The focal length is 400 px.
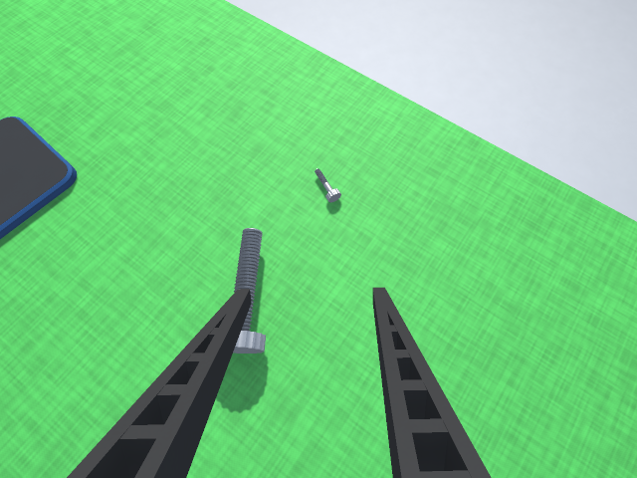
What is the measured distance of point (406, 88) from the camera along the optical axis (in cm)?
150.9

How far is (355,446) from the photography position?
0.206 m

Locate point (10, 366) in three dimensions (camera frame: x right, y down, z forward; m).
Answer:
(-0.168, 0.070, 0.236)

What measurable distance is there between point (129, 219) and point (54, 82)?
13.9 centimetres

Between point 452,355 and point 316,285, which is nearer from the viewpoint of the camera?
point 452,355

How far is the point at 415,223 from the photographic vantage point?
10.00 inches

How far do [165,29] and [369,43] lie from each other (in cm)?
145.9

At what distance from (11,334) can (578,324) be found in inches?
12.86

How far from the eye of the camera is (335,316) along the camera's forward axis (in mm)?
234

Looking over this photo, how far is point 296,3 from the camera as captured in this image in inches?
67.80

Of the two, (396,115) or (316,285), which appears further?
(396,115)

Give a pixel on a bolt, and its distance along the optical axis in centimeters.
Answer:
(331, 192), 25.6 centimeters

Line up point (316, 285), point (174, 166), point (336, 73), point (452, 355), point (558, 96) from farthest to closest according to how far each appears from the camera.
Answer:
point (558, 96)
point (336, 73)
point (174, 166)
point (316, 285)
point (452, 355)

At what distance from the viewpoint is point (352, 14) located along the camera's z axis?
1681 millimetres

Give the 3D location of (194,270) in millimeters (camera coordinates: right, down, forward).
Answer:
(-74, 19, 251)

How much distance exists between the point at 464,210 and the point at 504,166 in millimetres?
47

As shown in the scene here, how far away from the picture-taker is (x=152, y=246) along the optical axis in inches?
10.21

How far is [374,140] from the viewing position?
0.281 metres
